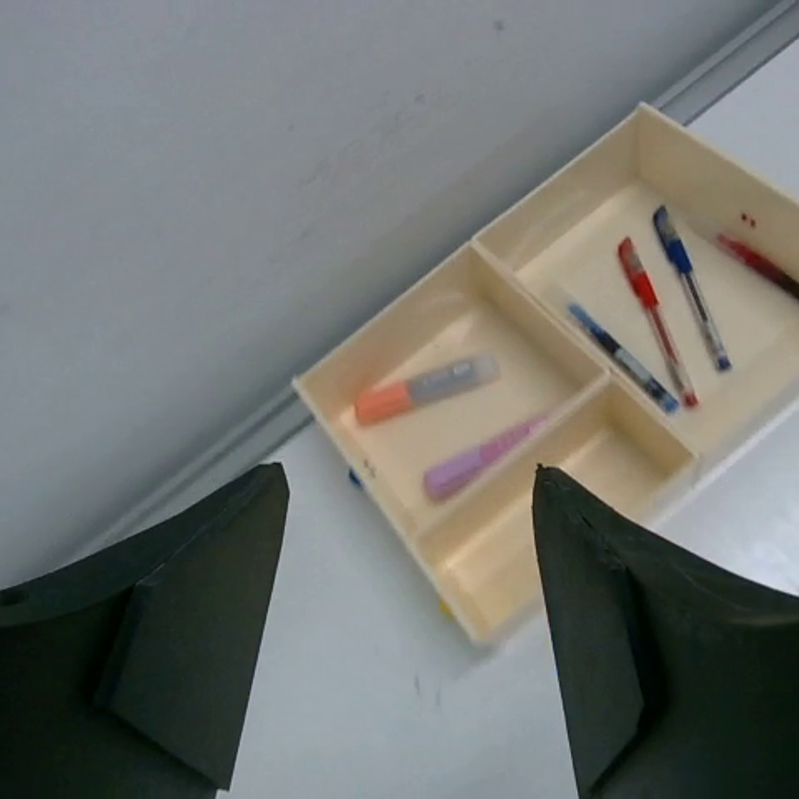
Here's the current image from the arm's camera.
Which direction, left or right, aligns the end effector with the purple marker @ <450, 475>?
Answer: right
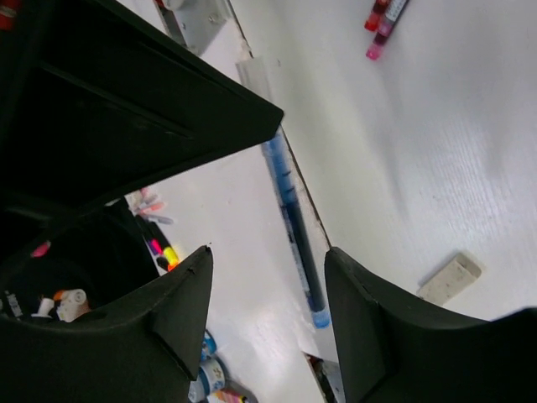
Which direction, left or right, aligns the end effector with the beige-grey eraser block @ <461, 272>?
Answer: right
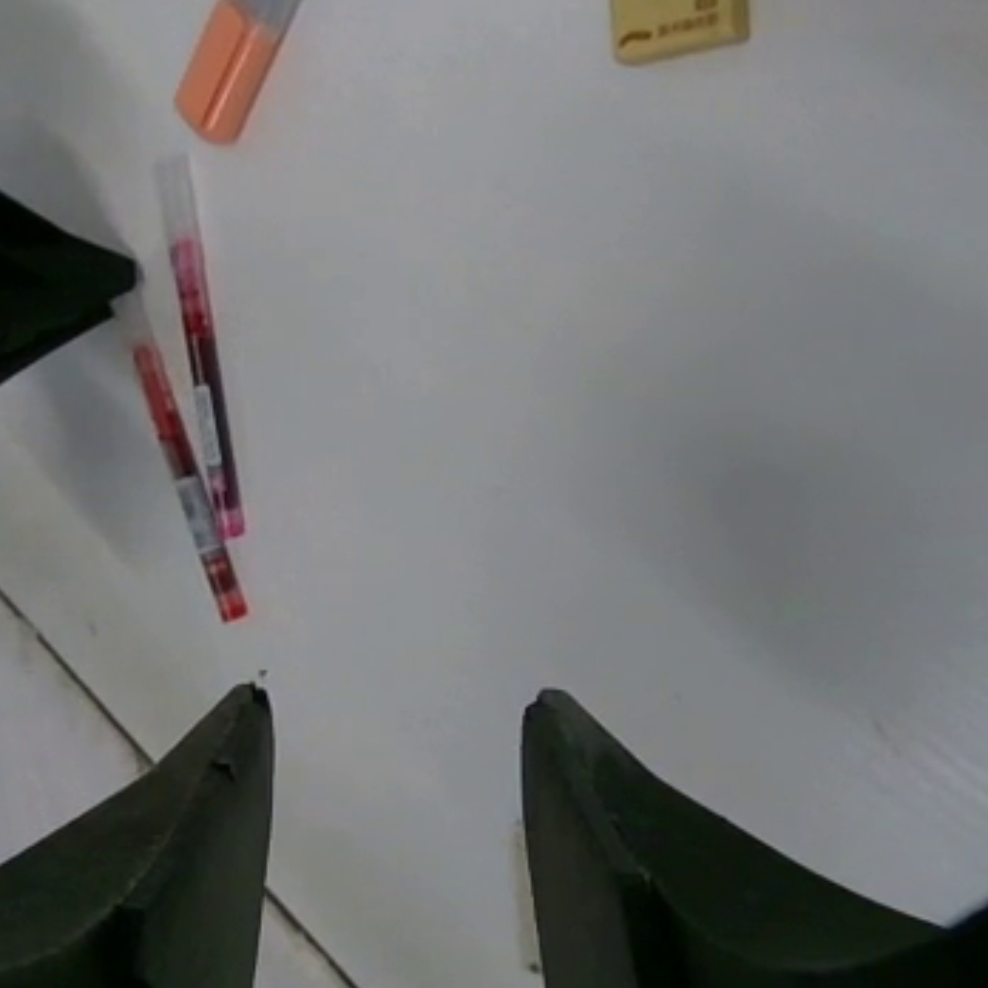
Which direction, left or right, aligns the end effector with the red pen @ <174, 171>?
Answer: left
